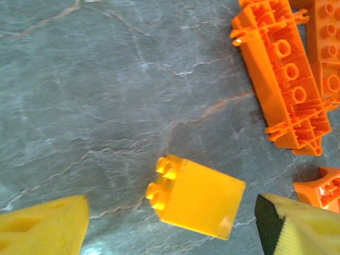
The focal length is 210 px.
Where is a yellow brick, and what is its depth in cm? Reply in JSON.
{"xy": [196, 198], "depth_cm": 10.4}
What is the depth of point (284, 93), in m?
0.138
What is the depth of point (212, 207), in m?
0.106
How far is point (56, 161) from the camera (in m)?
0.116
